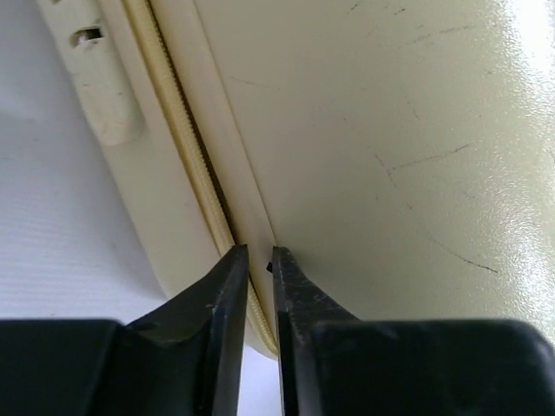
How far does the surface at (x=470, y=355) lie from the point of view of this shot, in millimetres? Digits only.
32

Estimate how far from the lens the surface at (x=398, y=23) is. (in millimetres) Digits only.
131

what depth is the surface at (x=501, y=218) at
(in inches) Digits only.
5.9

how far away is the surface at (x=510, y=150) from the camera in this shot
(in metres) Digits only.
0.147

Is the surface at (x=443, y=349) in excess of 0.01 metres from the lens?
yes

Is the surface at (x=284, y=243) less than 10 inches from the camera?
yes

